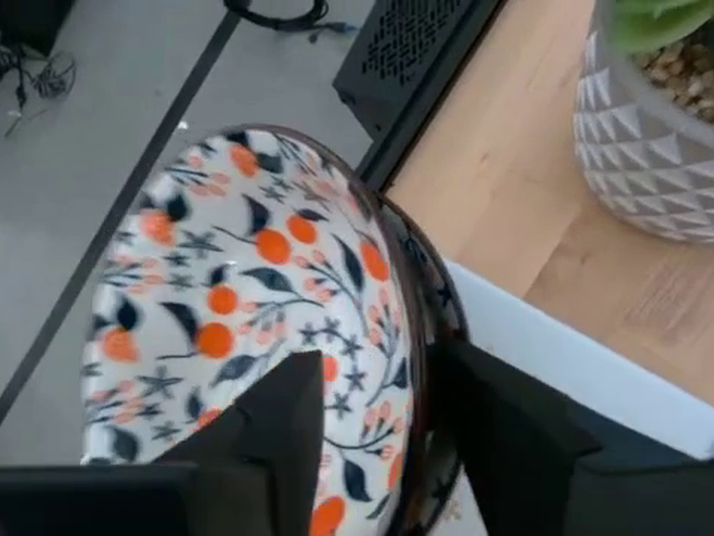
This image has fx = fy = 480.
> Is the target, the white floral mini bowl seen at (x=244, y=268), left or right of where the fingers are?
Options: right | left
left
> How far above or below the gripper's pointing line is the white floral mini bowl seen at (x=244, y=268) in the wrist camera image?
0.6 cm up
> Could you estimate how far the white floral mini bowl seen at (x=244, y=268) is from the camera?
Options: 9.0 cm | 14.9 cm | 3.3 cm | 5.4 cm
14.9 cm
